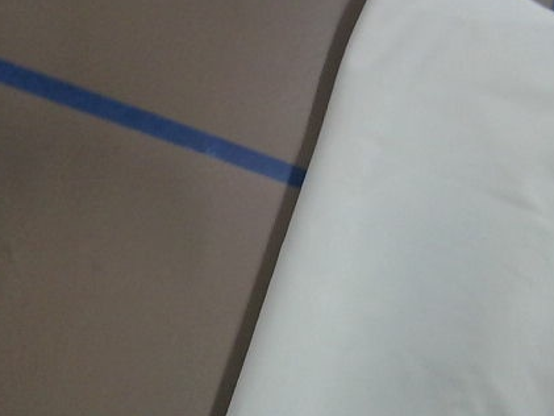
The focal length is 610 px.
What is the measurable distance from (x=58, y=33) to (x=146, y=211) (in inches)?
3.35

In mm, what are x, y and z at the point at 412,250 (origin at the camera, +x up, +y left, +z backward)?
(-20, -63, -288)

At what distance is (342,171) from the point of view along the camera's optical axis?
0.281 metres

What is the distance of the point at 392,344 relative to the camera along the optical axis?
0.279m

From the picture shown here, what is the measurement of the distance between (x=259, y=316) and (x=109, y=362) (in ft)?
0.212

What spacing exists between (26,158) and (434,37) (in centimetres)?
19.9

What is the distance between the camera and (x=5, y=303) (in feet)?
0.779

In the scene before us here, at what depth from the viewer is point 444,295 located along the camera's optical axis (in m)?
0.290

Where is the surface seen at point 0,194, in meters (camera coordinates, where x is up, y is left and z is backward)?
(0.006, 0.111, -0.242)

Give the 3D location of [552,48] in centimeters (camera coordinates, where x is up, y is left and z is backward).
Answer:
(8.3, -14.3, -32.1)

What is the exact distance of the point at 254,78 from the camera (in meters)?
0.283

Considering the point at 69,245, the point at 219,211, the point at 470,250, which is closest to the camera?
the point at 69,245

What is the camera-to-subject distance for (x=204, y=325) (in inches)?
10.27

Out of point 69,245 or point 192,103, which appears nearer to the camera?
point 69,245

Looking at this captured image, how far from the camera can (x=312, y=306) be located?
0.268 meters

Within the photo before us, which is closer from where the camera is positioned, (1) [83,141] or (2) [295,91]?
(1) [83,141]

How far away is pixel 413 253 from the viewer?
288 millimetres

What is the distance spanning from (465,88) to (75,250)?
0.200 metres

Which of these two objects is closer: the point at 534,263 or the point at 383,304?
the point at 383,304

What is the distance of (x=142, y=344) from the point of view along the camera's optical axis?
251 millimetres

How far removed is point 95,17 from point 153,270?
0.113 m

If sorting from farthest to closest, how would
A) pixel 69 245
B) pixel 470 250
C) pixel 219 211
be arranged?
1. pixel 470 250
2. pixel 219 211
3. pixel 69 245

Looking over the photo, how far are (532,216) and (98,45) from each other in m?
0.223
